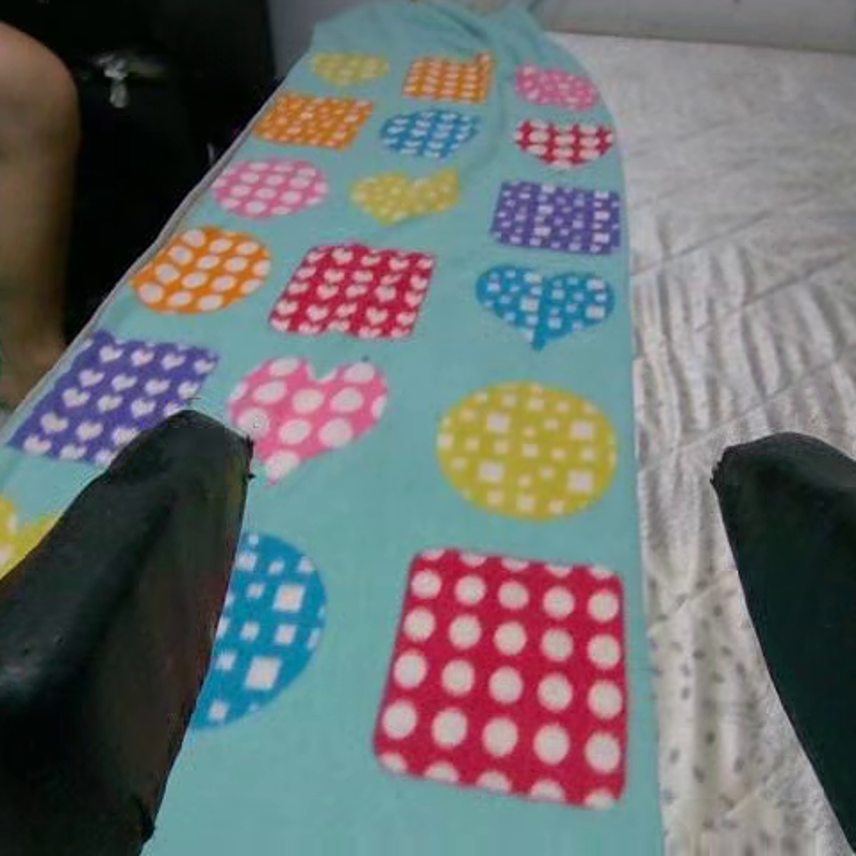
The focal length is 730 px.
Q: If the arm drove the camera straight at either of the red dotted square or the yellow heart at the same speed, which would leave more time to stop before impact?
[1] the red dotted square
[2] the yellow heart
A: [2] the yellow heart
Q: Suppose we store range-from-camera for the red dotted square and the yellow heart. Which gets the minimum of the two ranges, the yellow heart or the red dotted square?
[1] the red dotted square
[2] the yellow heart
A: [1] the red dotted square
